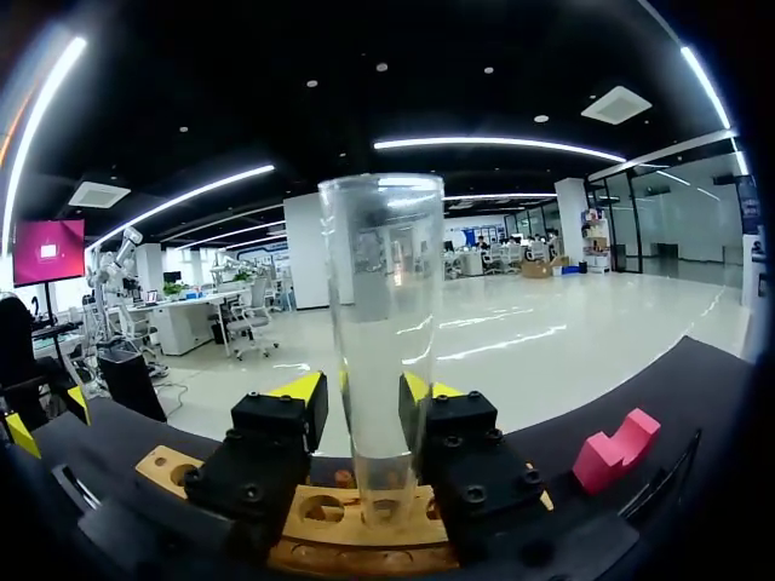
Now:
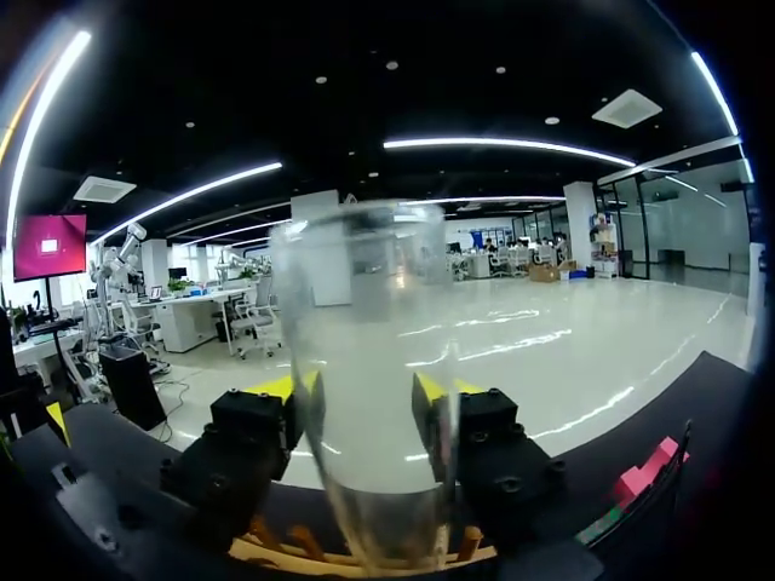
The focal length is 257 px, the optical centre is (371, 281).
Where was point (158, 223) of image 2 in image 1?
[152, 227]
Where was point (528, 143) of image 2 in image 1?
[518, 141]
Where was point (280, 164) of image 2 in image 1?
[272, 166]
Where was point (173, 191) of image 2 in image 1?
[167, 195]
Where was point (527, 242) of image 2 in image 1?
[519, 239]
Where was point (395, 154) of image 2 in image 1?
[386, 154]
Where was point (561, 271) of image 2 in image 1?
[553, 267]
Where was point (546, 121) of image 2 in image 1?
[536, 119]
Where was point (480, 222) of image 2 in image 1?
[472, 220]
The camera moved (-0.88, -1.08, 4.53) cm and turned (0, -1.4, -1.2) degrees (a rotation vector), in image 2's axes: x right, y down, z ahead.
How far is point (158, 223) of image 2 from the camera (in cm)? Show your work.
Match in image 1: (152, 227)
Lens distortion: too large to triangulate
Depth by eye ≈ 434.8 cm
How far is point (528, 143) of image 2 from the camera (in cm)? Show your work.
Match in image 1: (518, 141)
Lens distortion: too large to triangulate
Depth by eye ≈ 301.8 cm
